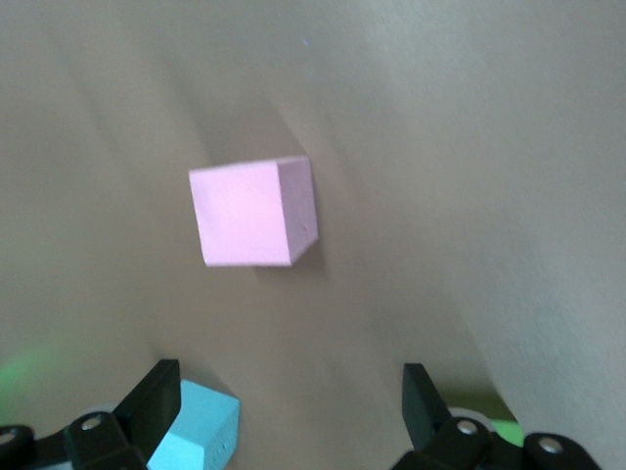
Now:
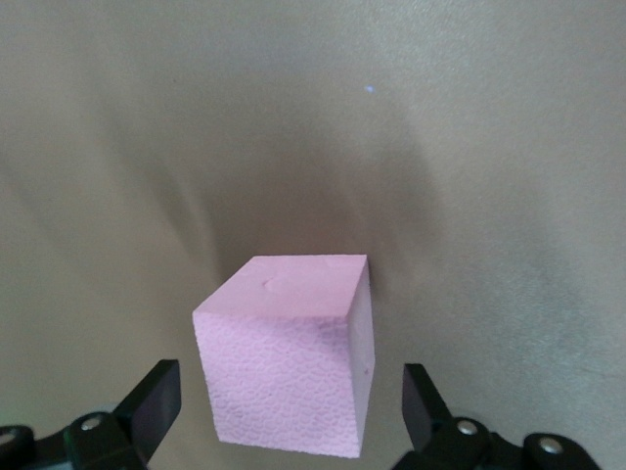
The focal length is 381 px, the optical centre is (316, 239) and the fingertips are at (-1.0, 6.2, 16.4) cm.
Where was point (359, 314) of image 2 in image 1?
[296, 181]
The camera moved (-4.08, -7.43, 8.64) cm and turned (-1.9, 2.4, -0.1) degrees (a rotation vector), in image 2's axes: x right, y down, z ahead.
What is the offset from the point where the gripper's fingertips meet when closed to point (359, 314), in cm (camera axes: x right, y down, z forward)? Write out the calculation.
Same point in image 1: (296, 181)
Lens distortion: small
Corrected for the turn = (296, 181) rotated by (1.9, -2.4, 0.1) degrees = (280, 168)
Parallax in y = 168 − 314 = -146 px
Pixels from centre = 168 − 239 = -71 px
Depth = (focal length × move down − pixels from centre × move ahead) ÷ parallax = (381 × (-7.43) − (-71) × 8.64) ÷ (-146) = (-2830.83 − (-613.44)) ÷ (-146) = -2217.39 ÷ (-146) = 15.2 cm
Right of the camera = (x − centre x) × depth ÷ focal length = (359 − 316) × 15.2 ÷ 381 = 1.7 cm
Down from the camera = (y − centre y) × depth ÷ focal length = (314 − 239) × 15.2 ÷ 381 = 3.0 cm
From the fingertips = (right, down, depth) − fingertips = (1.7, 3.0, 15.2) − (-1.0, 6.2, 16.4) = (2.7, -3.2, -1.2) cm
Between the fingers? no
